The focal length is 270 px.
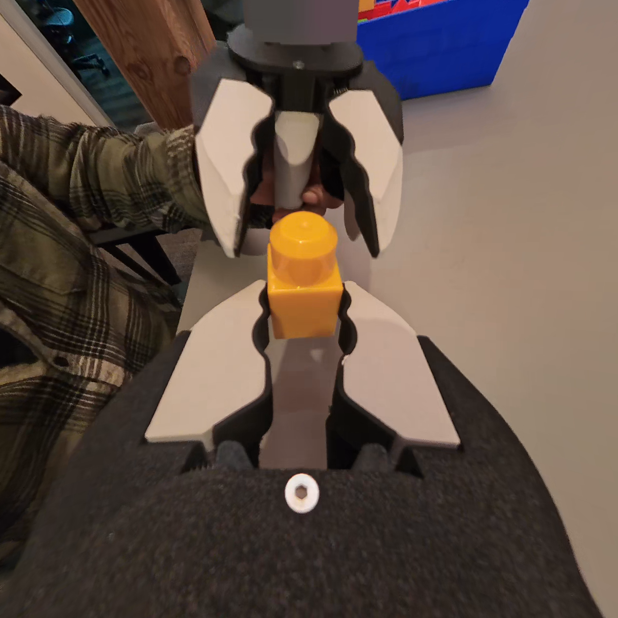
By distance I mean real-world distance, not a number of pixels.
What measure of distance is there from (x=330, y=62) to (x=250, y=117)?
60mm

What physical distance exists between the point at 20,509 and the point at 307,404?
27.0 centimetres

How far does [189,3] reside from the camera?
55.2 centimetres

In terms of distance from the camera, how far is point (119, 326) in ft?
1.040

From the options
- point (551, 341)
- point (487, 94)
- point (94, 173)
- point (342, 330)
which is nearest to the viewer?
point (342, 330)

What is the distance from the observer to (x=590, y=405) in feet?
0.674

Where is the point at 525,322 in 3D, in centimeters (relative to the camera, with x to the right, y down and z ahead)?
(18.5, 1.1, 23.9)

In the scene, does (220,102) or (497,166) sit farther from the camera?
(497,166)

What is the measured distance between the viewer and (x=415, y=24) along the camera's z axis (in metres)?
0.317

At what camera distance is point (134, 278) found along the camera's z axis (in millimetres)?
410

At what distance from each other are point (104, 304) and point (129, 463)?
1.059 feet

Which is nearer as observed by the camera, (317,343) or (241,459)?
(241,459)

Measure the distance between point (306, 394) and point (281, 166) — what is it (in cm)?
18.5

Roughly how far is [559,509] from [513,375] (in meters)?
0.087

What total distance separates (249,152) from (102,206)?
12.31 inches

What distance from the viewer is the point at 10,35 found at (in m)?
1.383

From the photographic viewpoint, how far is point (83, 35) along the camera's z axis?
2.814m

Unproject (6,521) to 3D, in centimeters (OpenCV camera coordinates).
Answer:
(-26.0, 18.2, 23.3)

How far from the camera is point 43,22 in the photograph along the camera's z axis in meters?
2.390

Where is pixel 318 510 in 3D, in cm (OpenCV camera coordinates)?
(0.1, 3.5, 4.8)

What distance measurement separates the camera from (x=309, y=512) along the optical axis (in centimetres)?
4.8

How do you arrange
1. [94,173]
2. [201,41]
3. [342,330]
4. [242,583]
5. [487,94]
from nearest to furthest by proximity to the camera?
[242,583] < [342,330] < [94,173] < [487,94] < [201,41]

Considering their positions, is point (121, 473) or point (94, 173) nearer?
point (121, 473)
